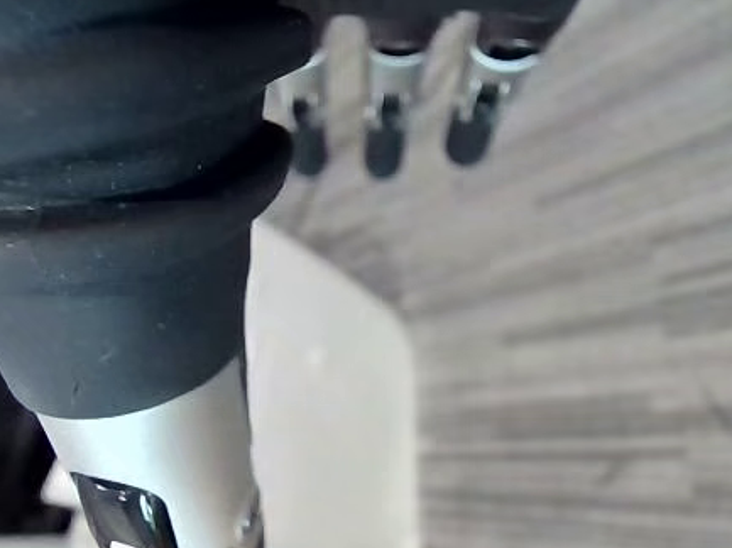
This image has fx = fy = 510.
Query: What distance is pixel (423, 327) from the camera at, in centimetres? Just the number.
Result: 78.0
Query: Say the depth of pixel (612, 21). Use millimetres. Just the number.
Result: 706
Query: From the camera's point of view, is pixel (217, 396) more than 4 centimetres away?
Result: Yes.
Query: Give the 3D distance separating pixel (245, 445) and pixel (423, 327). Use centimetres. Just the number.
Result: 69.8
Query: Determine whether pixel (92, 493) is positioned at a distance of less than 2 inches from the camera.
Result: No.
